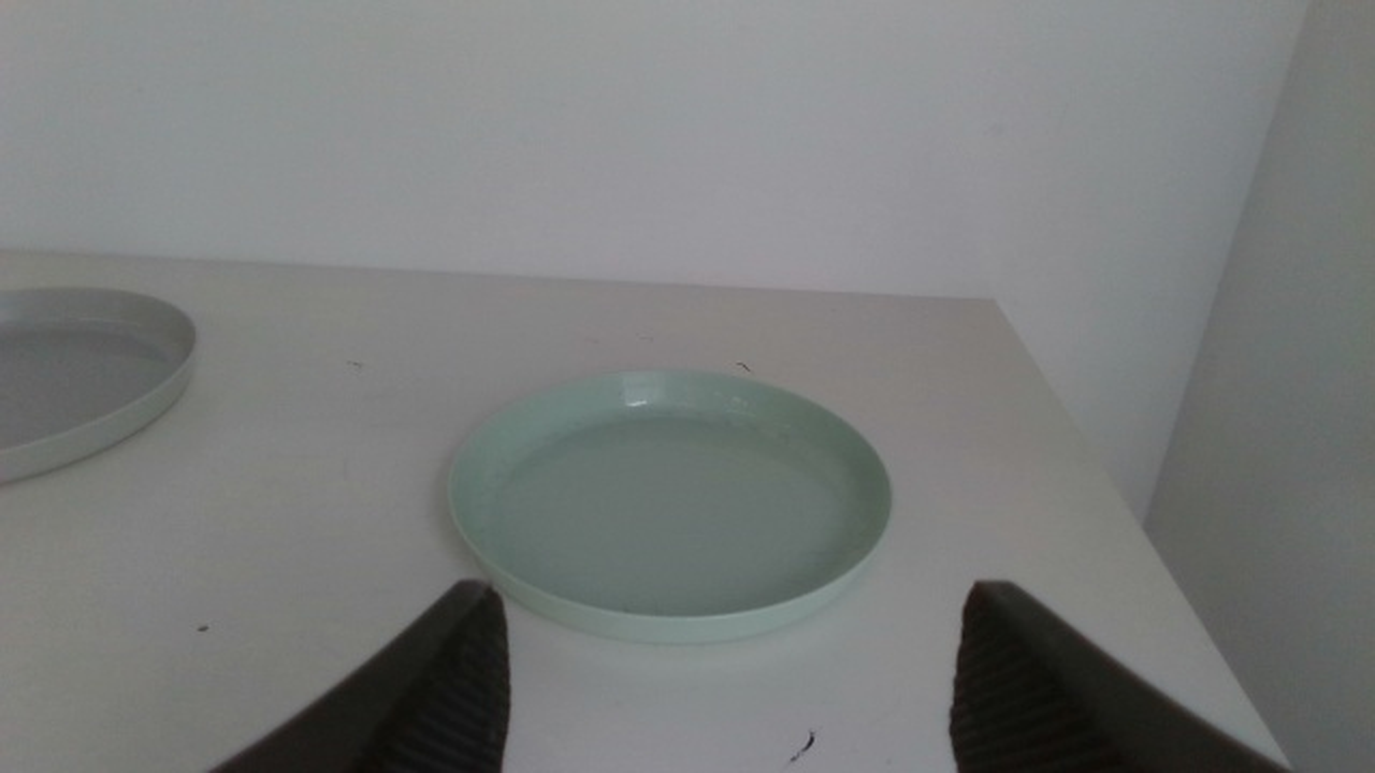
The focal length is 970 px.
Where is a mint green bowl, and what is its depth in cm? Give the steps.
Location: (671, 497)
Opposite edges: (452, 507), (888, 507)
Apparent span = 888 − 452 = 436 px
Physical span ≈ 17.9 cm
Distance = focal length × physical span / apparent span = 970 × 17.9 / 436 = 39.8 cm
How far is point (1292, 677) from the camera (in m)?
0.564
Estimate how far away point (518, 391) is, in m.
0.513
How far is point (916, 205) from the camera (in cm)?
62.6
